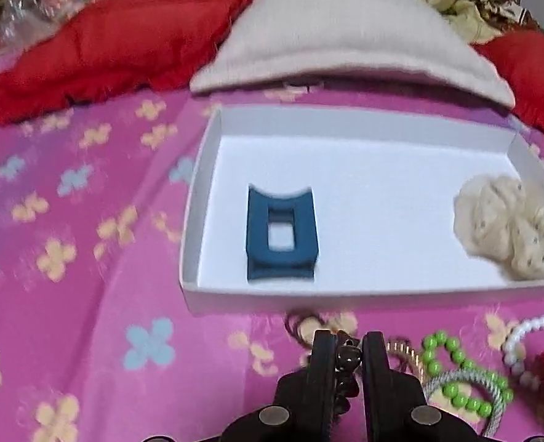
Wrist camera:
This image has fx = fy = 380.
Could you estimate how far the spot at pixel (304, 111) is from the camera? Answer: Maybe 14.2 inches.
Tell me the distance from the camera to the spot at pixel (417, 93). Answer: That's 18.5 inches.
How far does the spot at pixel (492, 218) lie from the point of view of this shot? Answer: It's 10.4 inches away.
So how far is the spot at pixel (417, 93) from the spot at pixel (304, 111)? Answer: About 8.2 inches apart.
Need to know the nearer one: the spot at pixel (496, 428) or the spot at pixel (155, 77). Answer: The spot at pixel (496, 428) is nearer.
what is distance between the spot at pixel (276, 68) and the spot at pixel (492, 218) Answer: About 11.6 inches apart.
